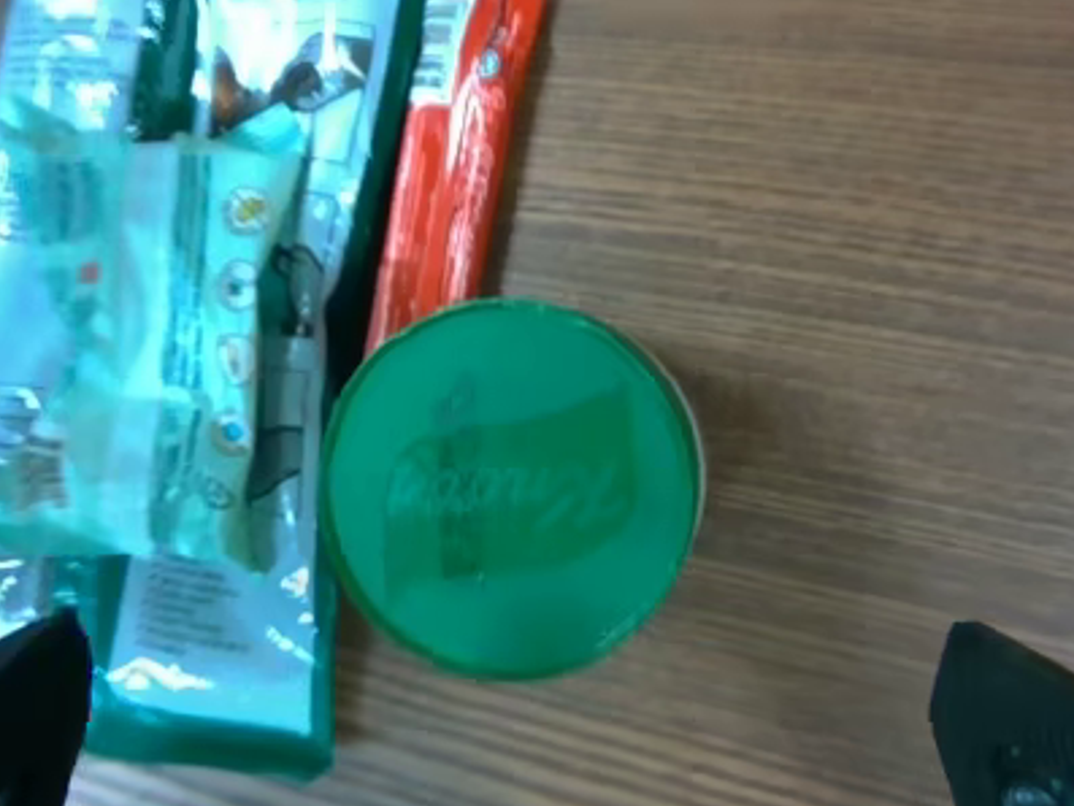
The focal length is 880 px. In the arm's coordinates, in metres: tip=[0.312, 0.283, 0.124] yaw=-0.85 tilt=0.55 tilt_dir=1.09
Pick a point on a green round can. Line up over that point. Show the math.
Green round can: pixel (509, 450)
Going straight down, the gripper lands at: (577, 576)
Error right in the picture: about -0.012 m
Error up in the picture: about 0.020 m
Picture right, in the arm's axes = (cos(yaw), sin(yaw)) = (cos(-0.85), sin(-0.85)) = (0.660, -0.751)
Picture up, in the arm's axes = (-sin(yaw), cos(yaw)) = (0.751, 0.660)
Move = error right * picture right + error up * picture up = -0.012 * (0.660, -0.751) + 0.020 * (0.751, 0.660) = (0.007, 0.022) m
Goal = tip + move = (0.312, 0.283) + (0.007, 0.022) = (0.319, 0.305) m
Length of the move = sqrt(0.007^2 + 0.022^2) = 0.023 m
Lined up to begin with (within 0.02 m)? 0.023 >= 0.02, so no
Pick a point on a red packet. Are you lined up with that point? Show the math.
Red packet: pixel (485, 4)
Going straight down, the gripper lands at: (577, 576)
Error right in the picture: about -0.036 m
Error up in the picture: about 0.137 m
Picture right, in the arm's axes = (cos(yaw), sin(yaw)) = (cos(-0.85), sin(-0.85)) = (0.660, -0.751)
Picture up, in the arm's axes = (-sin(yaw), cos(yaw)) = (0.751, 0.660)
Move = error right * picture right + error up * picture up = -0.036 * (0.660, -0.751) + 0.137 * (0.751, 0.660) = (0.079, 0.117) m
Goal = tip + move = (0.312, 0.283) + (0.079, 0.117) = (0.391, 0.400) m
Length of the move = sqrt(0.079^2 + 0.117^2) = 0.141 m
Lined up (within 0.02 m)? 0.141 >= 0.02, so no
